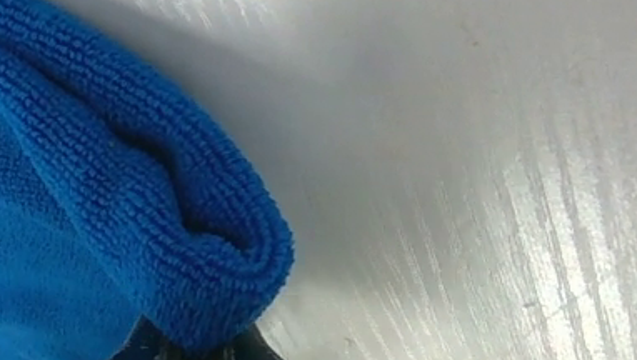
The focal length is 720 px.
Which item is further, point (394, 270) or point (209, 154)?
point (394, 270)

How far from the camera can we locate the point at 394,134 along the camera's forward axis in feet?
0.38

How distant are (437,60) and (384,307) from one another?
61 mm

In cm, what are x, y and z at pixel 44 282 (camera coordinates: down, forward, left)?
(2.5, 16.5, 6.6)

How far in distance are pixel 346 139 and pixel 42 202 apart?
6.3cm

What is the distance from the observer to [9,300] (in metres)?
0.18

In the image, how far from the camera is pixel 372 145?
0.12 meters

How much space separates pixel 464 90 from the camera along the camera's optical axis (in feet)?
0.35

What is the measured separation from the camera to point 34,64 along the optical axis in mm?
118

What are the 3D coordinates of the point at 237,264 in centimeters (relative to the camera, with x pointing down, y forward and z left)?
(1.4, 11.6, 1.3)

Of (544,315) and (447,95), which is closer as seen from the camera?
(447,95)

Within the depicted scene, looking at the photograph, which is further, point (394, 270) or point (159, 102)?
point (394, 270)

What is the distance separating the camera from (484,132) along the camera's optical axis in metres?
0.11

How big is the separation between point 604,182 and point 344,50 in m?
0.04

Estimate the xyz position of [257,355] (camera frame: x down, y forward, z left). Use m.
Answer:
(0.025, 0.101, 0.009)

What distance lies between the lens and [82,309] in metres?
0.17

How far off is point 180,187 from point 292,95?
0.02 meters

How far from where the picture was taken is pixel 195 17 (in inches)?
4.45

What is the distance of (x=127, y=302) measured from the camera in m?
0.16

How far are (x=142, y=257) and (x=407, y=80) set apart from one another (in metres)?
0.05

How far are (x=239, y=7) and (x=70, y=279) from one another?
8.3 cm
